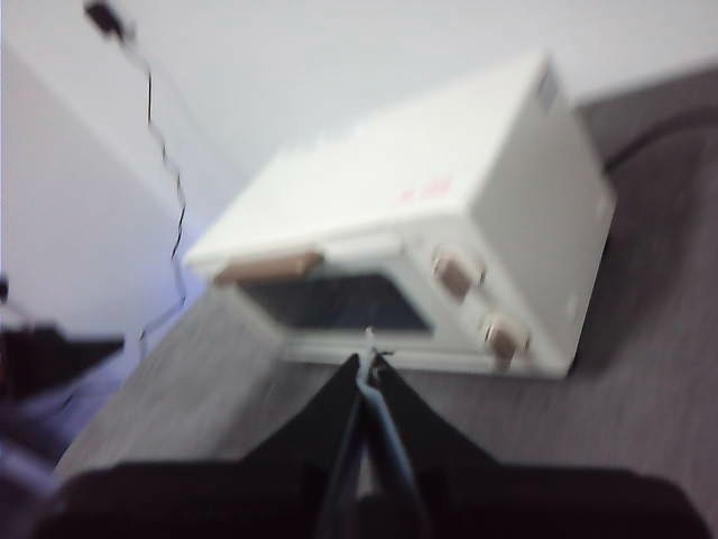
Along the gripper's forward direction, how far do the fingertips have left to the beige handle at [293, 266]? Approximately 10.5 inches.
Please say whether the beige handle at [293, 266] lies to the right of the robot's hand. Nope.
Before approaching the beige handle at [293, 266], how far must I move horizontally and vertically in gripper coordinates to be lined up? Left 2.4 inches, down 3.0 inches.
